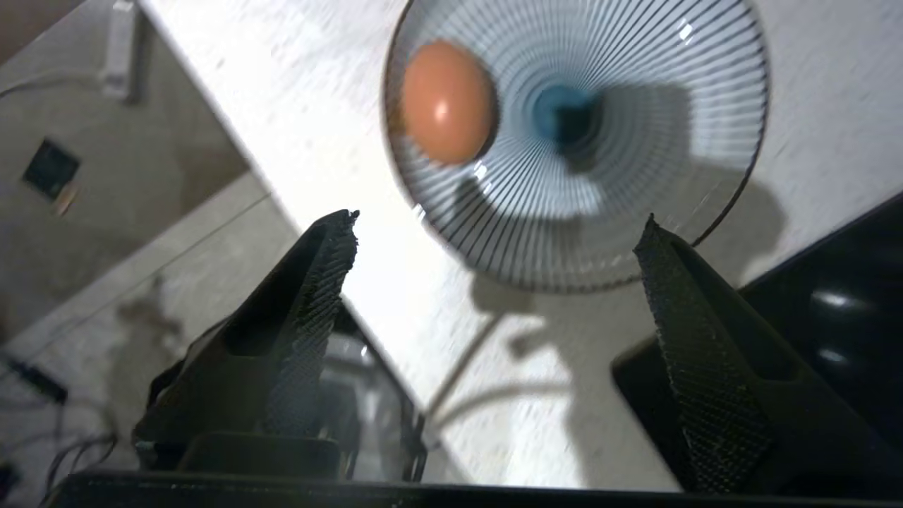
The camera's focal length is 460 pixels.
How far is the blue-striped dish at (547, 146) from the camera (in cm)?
21.9
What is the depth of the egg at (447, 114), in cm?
19.2
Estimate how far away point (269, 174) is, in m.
0.244
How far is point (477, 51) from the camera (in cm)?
21.3
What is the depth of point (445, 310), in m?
0.247
